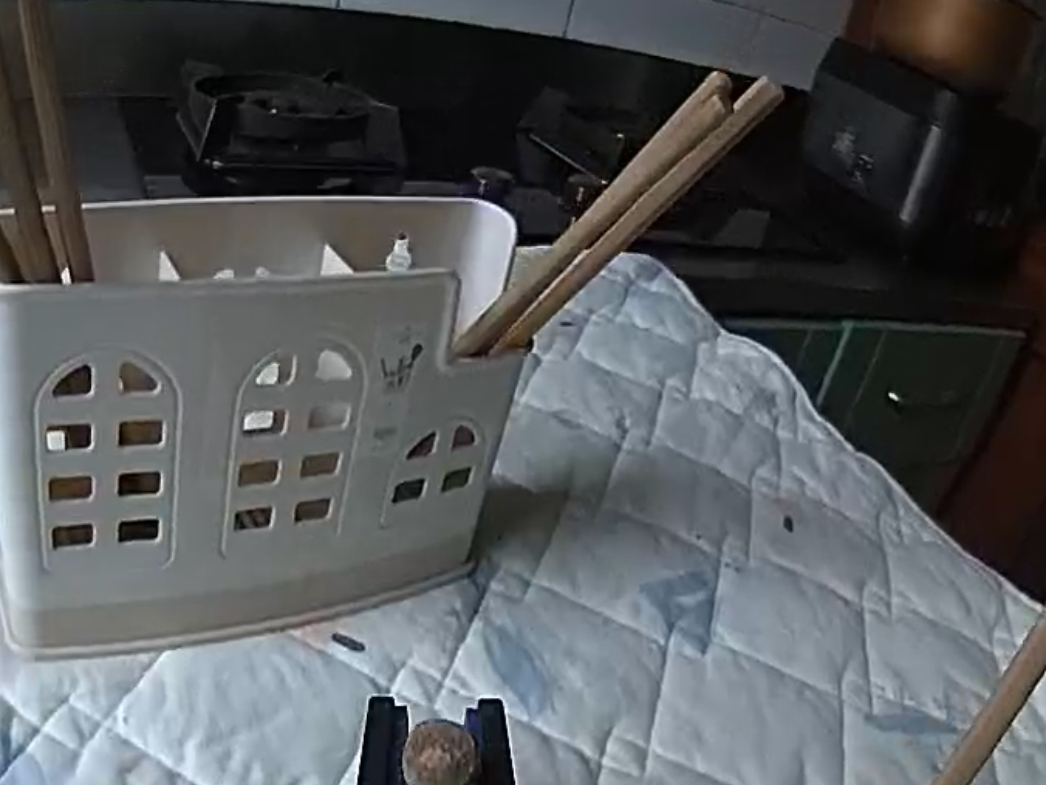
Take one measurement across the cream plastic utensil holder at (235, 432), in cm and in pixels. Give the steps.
True span ≈ 15.5 cm
Edge pixels: (239, 199), (273, 628)
Span in the image = √((273 - 239)² + (628 - 199)²) = 430 px
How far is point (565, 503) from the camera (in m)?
0.456
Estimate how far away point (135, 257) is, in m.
0.302
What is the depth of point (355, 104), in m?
0.897
